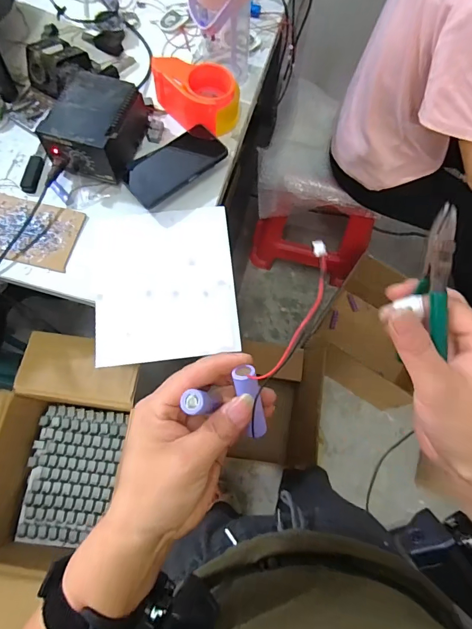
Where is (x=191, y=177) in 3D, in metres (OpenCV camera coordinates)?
(-0.073, -0.221, 0.625)

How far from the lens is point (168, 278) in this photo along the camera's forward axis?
0.594 meters

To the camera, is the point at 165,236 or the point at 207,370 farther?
the point at 165,236

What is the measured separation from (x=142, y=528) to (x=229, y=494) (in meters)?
1.102

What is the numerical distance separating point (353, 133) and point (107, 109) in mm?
509

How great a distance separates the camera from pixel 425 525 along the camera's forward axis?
251 millimetres

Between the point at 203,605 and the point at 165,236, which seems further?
the point at 165,236

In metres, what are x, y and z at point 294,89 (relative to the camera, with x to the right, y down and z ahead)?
(0.160, -0.618, 1.061)

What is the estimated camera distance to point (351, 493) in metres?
1.226

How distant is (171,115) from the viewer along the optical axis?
2.246 ft

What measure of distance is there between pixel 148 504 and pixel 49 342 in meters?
0.564

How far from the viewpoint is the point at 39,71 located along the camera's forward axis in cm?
64.8

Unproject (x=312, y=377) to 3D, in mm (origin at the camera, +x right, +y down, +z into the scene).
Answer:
(221, 182, 1114)

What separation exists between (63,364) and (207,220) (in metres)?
0.368

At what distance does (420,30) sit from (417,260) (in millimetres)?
805

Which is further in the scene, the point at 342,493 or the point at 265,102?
the point at 265,102

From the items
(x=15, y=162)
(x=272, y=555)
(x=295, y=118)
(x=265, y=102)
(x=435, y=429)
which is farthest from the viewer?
(x=265, y=102)

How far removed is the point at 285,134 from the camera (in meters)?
1.050

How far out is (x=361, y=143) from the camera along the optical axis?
32.11 inches

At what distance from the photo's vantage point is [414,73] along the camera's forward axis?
641 millimetres

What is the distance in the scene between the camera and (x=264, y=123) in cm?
139.7

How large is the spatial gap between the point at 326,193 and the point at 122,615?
38.42 inches

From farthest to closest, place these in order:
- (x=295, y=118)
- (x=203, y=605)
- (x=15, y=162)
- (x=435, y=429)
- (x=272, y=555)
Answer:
(x=295, y=118) > (x=15, y=162) > (x=272, y=555) > (x=203, y=605) > (x=435, y=429)
